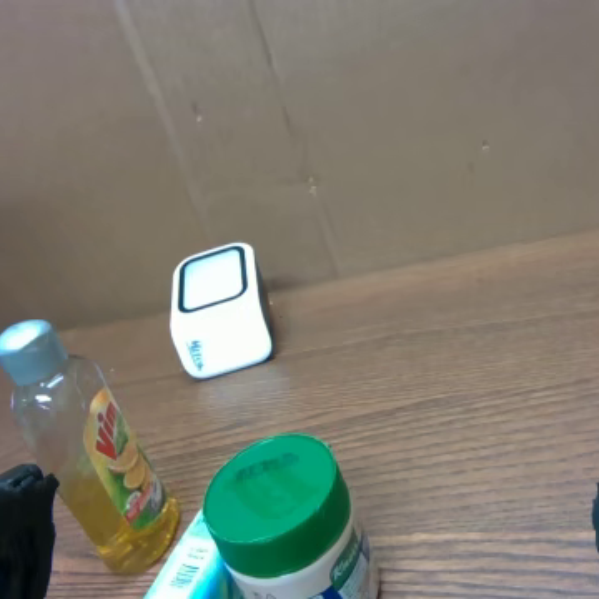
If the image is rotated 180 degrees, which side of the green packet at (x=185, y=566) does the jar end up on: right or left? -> left
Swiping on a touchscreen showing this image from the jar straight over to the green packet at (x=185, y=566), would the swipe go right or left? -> left
